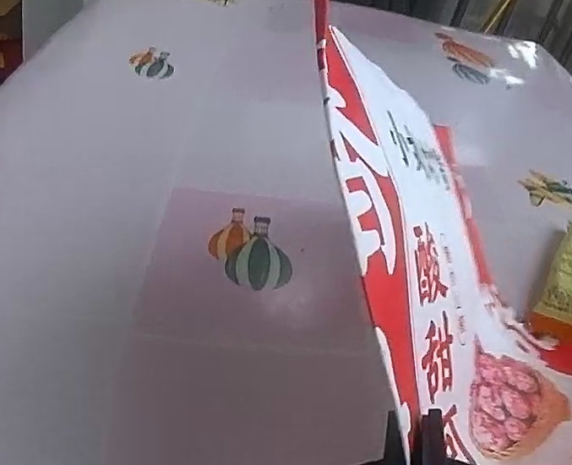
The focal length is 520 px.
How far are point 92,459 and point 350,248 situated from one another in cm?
15.7

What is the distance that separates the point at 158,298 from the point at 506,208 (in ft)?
0.718

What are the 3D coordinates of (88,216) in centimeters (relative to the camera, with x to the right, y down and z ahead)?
(-10.0, -1.1, 24.8)

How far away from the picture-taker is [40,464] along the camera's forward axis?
0.153 m

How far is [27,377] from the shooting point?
0.178m

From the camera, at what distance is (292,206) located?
0.276 meters

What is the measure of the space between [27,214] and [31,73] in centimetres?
17.4

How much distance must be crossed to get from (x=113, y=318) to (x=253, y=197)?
104 millimetres

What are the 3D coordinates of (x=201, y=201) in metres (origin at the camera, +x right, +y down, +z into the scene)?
(-0.044, -0.016, 0.268)

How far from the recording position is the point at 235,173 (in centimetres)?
29.0

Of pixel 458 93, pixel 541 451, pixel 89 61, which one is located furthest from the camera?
pixel 458 93

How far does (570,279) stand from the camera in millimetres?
238

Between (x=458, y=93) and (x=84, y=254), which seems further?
(x=458, y=93)

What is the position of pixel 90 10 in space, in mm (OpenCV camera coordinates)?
(-209, -226, 470)

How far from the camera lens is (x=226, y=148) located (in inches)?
12.17

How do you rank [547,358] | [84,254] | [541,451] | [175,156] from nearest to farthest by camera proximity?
[541,451]
[547,358]
[84,254]
[175,156]

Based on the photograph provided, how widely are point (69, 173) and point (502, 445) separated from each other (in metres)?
0.251

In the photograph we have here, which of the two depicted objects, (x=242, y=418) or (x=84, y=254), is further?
(x=84, y=254)

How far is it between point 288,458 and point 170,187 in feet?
0.520

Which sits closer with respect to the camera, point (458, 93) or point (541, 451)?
point (541, 451)

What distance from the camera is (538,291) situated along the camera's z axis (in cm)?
25.2

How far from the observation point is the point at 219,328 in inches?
8.23

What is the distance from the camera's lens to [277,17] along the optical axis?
511mm
